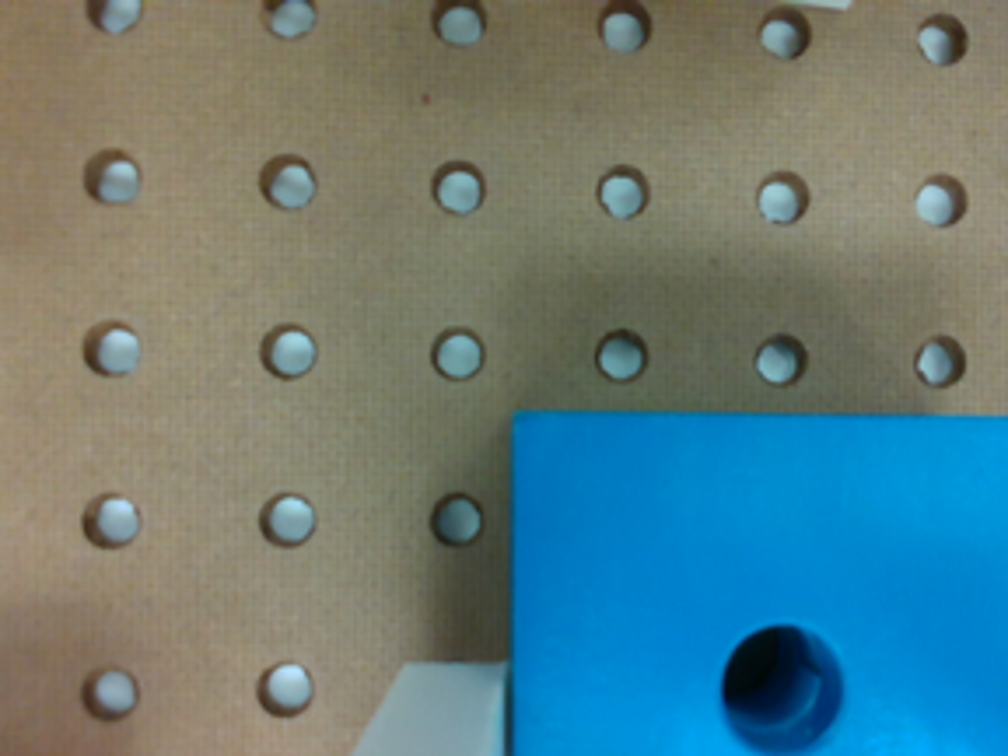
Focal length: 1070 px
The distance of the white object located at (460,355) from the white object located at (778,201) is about 56 millimetres.
